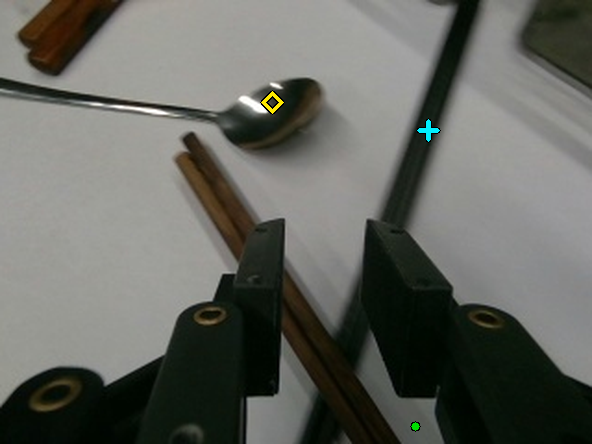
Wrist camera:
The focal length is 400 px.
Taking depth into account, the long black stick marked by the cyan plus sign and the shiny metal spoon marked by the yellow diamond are 7 cm apart.
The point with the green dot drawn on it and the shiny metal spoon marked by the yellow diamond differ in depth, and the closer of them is the point with the green dot drawn on it.
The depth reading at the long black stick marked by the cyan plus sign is 17 cm.
